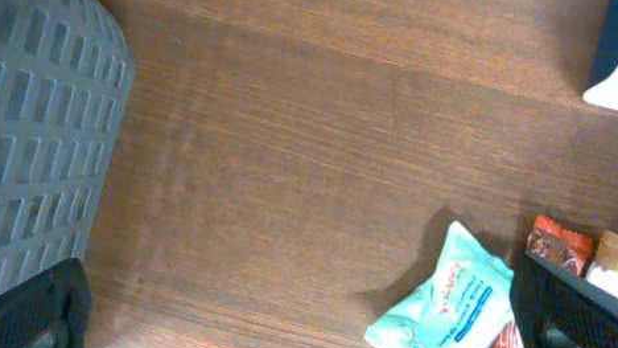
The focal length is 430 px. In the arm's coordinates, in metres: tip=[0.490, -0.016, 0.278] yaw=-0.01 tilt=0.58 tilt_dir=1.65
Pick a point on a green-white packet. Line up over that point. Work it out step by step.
Green-white packet: pixel (439, 327)
Spot straight below the gripper: (320, 206)
Gap right in the picture ~ 0.096 m
Gap up in the picture ~ -0.094 m
Picture right, in the arm's axes = (cos(yaw), sin(yaw)) = (cos(-0.01), sin(-0.01)) = (1.000, -0.010)
Picture up, in the arm's axes = (-sin(yaw), cos(yaw)) = (0.010, 1.000)
Move = gap right * picture right + gap up * picture up = 0.096 * (1.000, -0.010) + (-0.094) * (0.010, 1.000) = (0.095, -0.095) m
Goal = tip + move = (0.490, -0.016) + (0.095, -0.095) = (0.585, -0.111) m
Distance to move = sqrt(0.095**2 + (-0.095)**2) = 0.134 m
Lined up already (within 0.02 m)? 0.134 >= 0.02, so no
